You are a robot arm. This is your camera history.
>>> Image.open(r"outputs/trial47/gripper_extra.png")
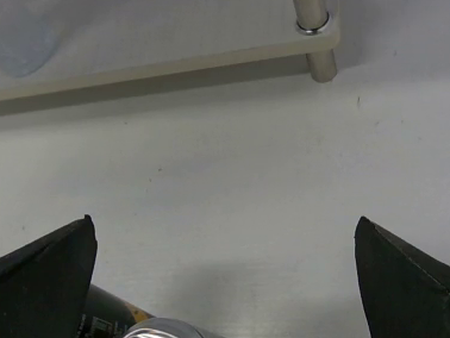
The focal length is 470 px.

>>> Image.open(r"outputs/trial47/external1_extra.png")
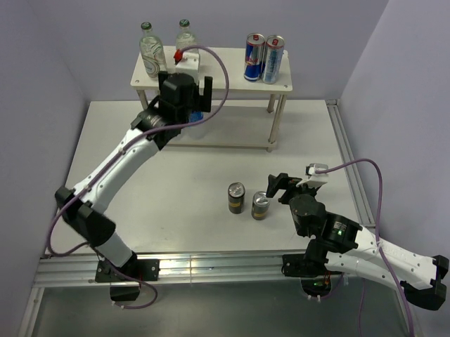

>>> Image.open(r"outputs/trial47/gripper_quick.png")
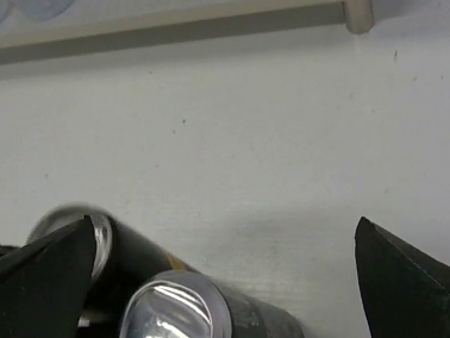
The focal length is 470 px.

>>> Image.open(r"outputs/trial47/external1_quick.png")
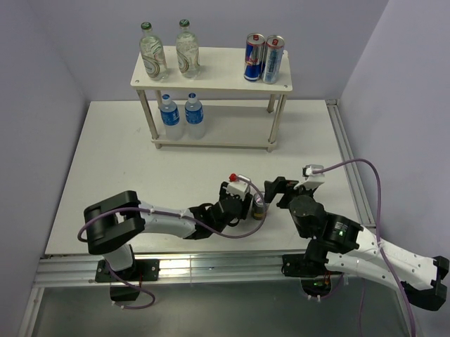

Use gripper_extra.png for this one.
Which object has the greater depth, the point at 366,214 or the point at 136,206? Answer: the point at 136,206
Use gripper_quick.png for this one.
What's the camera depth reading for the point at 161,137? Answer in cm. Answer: 43.7 centimeters
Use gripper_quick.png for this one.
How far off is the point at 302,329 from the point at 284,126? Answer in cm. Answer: 16.4 centimeters
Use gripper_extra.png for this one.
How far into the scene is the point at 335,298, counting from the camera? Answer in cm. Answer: 34.0 centimeters
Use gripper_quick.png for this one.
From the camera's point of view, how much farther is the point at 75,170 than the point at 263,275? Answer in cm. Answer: 10.8 centimeters
